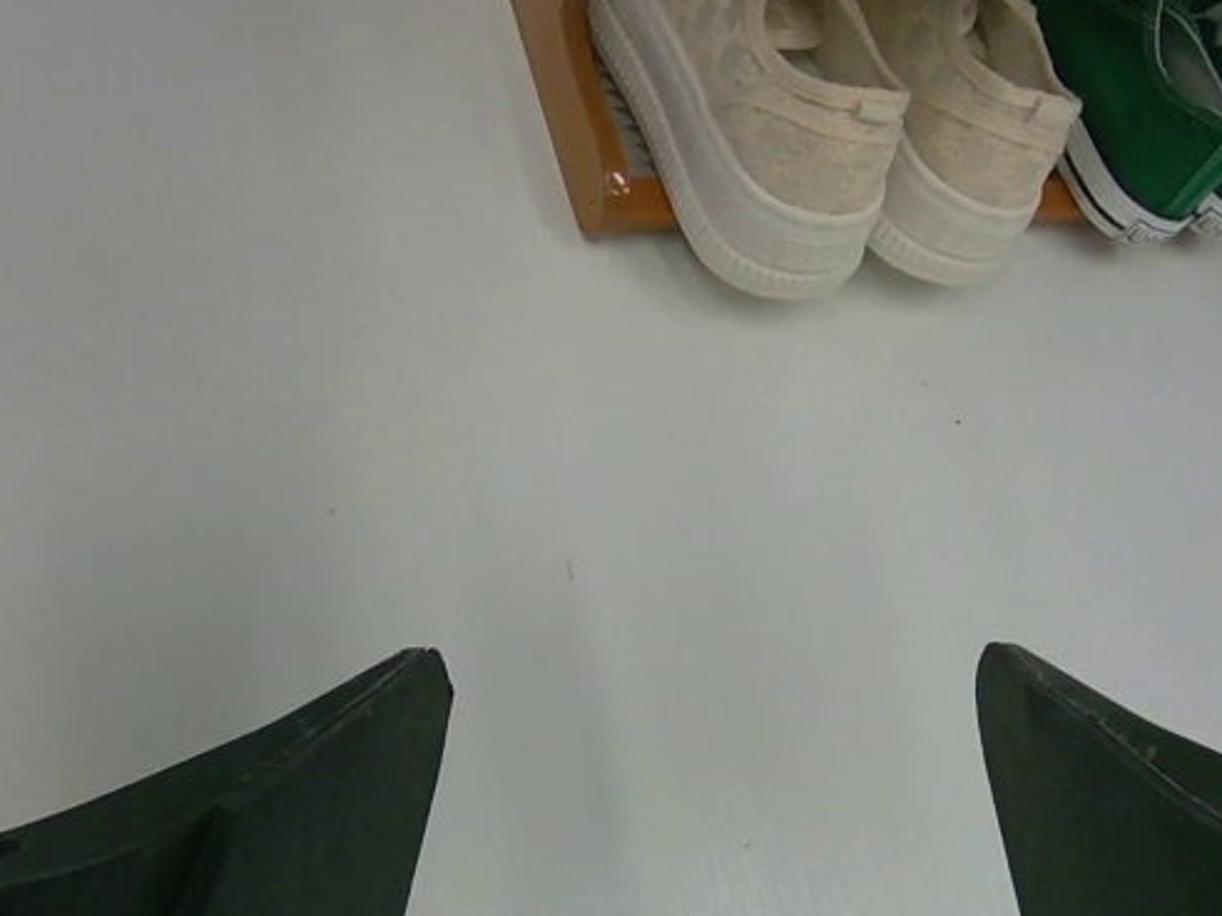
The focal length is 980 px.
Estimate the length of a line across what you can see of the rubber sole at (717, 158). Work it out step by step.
Real size ≈ 15.1 cm
Edge pixels: (592, 34), (842, 281)
Size in the image = √((842 - 592)² + (281 - 34)²) = 351 px
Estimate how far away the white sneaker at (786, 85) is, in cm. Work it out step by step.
Real size ≈ 9.4 cm
Edge pixels: (650, 149), (871, 46)
Size in the image = √((871 - 650)² + (149 - 46)²) = 244 px
Distance = focal length · real size / size in the image = 980 · 9.4 / 244 = 37.8 cm
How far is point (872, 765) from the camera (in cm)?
37.5
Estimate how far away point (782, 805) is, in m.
0.356
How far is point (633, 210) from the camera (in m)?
0.401
